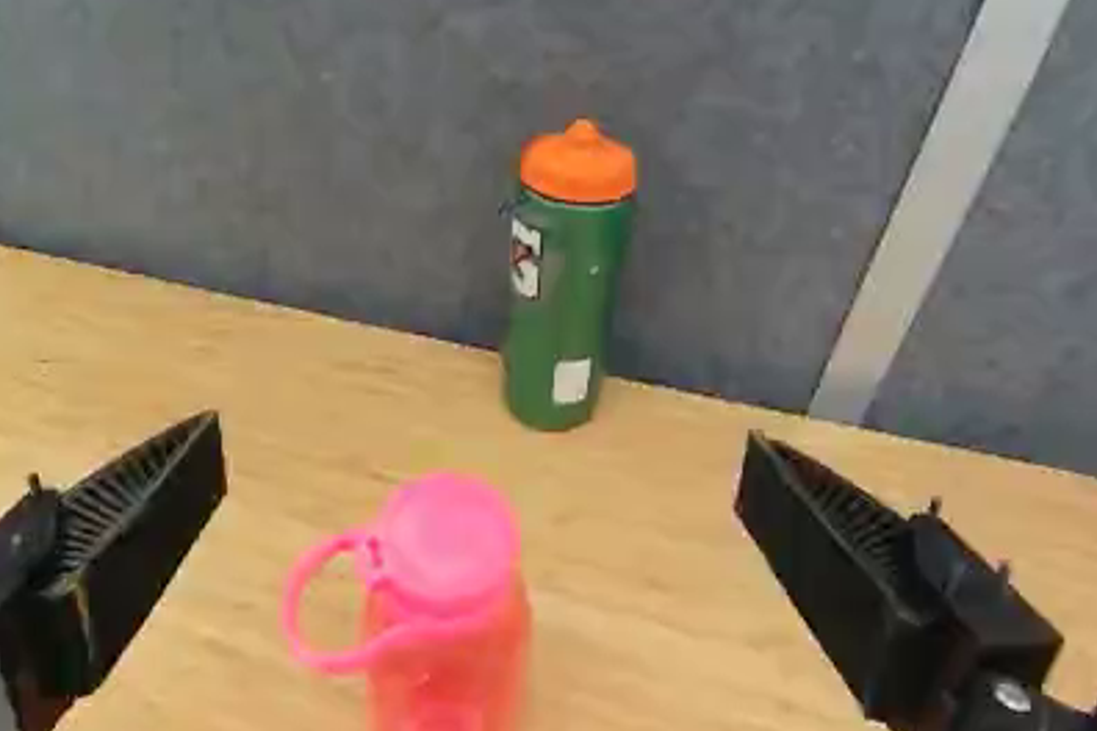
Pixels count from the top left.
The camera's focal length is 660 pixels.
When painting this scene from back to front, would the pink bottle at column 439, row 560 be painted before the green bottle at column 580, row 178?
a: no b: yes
a: no
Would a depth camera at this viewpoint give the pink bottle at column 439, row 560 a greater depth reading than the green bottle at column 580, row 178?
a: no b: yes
a: no
